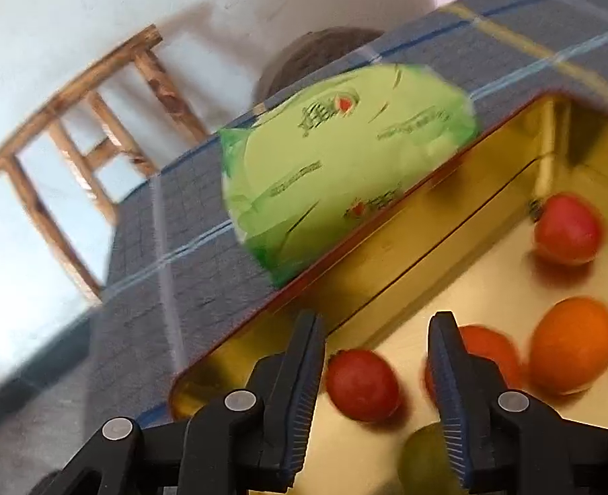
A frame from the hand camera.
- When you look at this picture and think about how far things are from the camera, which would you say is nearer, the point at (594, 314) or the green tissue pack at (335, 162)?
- That's the point at (594, 314).
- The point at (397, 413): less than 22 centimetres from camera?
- Yes.
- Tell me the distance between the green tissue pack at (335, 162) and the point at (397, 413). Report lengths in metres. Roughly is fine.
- It comes to 0.12 metres.
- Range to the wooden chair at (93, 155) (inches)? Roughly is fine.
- Looks like 26 inches.
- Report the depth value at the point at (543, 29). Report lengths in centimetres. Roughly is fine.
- 28 centimetres.
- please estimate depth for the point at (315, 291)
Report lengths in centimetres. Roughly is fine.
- Around 17 centimetres.
